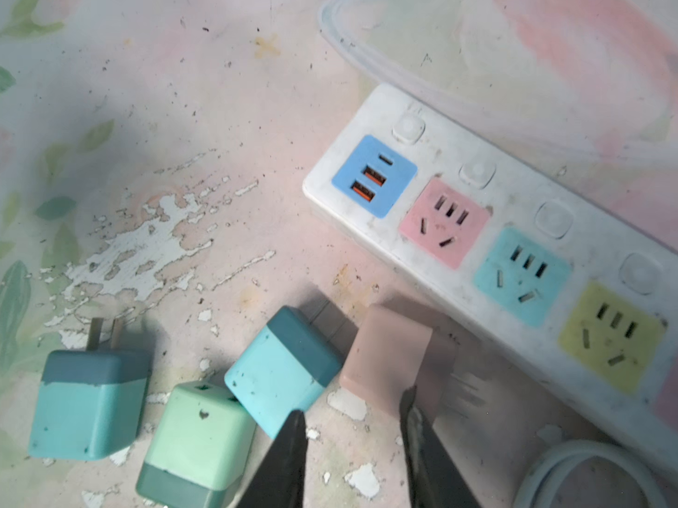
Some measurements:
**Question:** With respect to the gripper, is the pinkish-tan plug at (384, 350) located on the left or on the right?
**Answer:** right

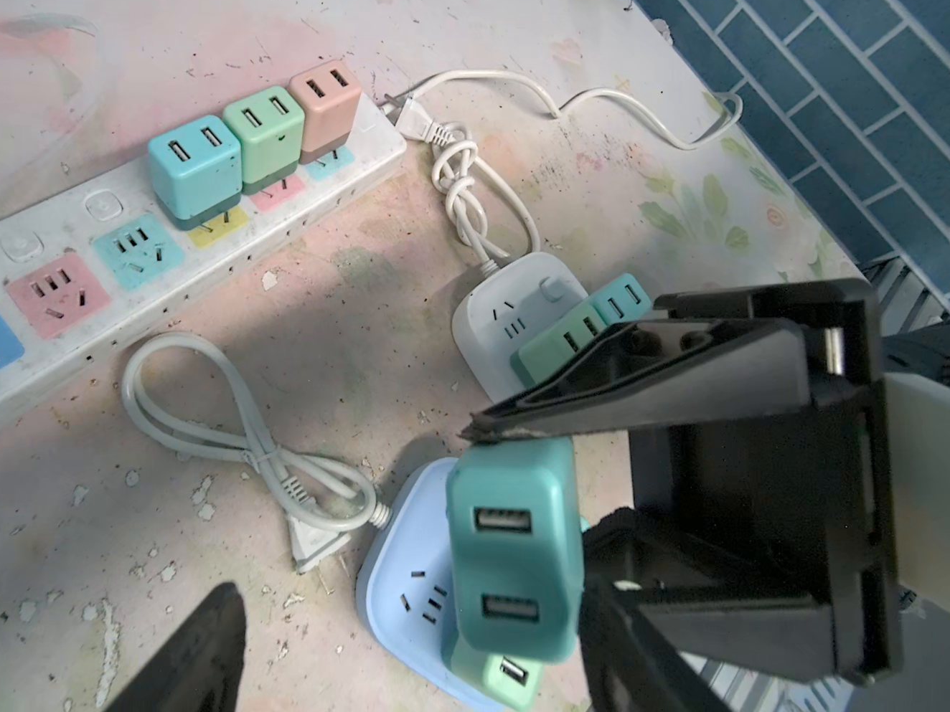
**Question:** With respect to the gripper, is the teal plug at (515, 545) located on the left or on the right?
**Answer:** right

